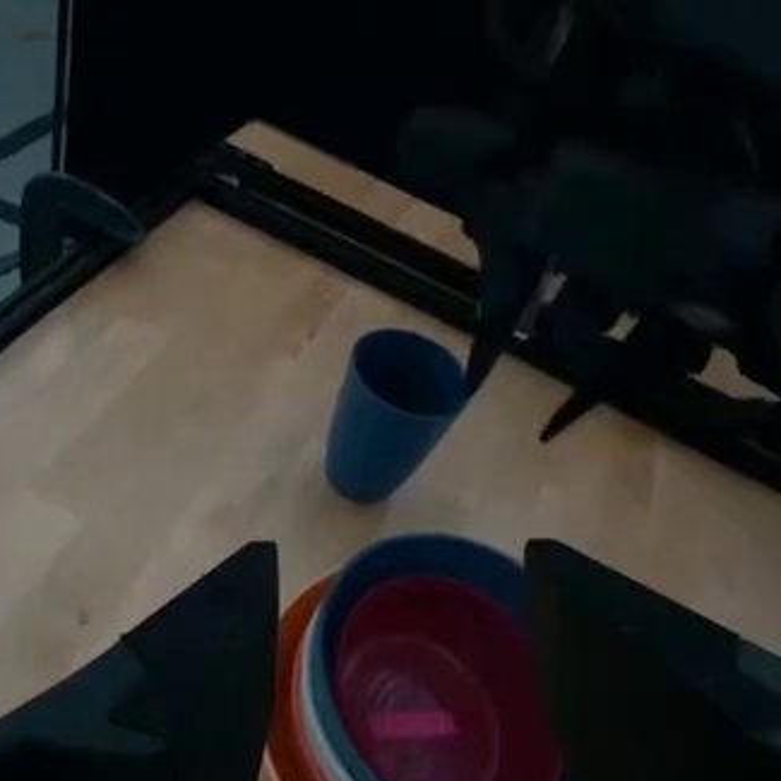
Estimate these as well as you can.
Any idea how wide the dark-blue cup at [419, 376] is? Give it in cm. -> About 7.0 cm
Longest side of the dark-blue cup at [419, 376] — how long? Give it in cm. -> About 11.6 cm
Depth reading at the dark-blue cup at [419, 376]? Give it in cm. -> About 52.7 cm
